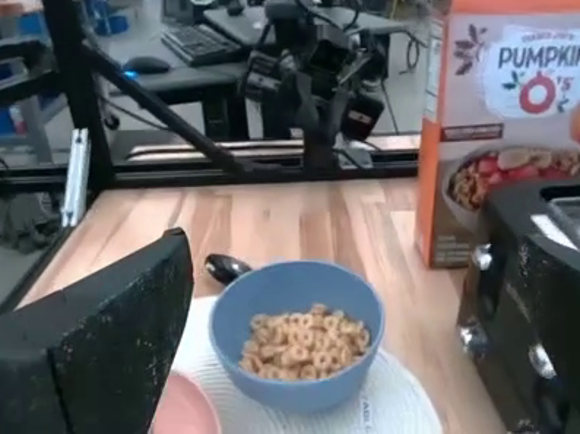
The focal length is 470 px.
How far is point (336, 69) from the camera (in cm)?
61.4
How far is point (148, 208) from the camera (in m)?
0.733
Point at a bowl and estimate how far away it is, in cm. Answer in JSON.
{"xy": [281, 288], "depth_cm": 46.5}
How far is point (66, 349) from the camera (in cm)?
5.9
